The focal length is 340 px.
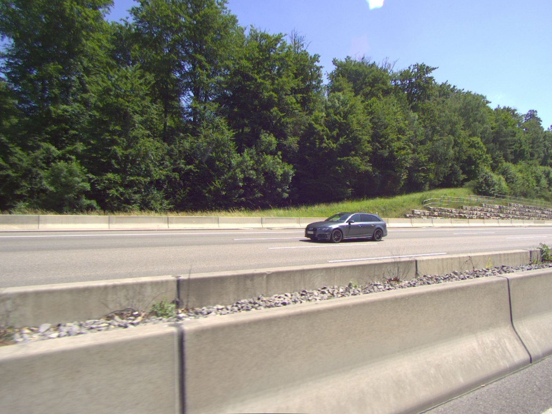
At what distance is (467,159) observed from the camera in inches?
2660

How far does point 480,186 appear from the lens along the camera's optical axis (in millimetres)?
58722

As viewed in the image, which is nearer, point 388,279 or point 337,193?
point 388,279

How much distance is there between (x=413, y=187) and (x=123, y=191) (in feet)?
145

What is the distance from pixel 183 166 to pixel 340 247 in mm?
26609

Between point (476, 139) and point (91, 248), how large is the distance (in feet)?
247

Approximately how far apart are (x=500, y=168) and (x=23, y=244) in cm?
7687

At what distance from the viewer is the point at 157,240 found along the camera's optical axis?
1380cm

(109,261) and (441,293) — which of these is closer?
(441,293)

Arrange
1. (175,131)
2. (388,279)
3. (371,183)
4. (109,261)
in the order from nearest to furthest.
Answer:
(388,279), (109,261), (175,131), (371,183)

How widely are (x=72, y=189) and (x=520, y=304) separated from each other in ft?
109

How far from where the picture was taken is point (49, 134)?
118 ft

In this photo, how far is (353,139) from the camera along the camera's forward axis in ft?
147

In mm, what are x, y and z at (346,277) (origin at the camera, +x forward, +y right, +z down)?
(4327, 901, 865)

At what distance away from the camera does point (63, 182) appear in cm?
2891

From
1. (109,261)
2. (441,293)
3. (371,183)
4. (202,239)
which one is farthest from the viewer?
(371,183)

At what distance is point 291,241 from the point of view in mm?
14994

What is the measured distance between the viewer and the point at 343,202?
4082 centimetres

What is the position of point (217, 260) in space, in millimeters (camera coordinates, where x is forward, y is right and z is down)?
(9439, -1646, 1431)

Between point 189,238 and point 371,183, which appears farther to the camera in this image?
point 371,183

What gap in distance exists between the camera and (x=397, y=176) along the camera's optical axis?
50452 millimetres

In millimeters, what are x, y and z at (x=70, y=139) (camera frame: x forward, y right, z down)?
(37487, -22836, -7230)

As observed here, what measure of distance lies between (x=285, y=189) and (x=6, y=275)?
1400 inches
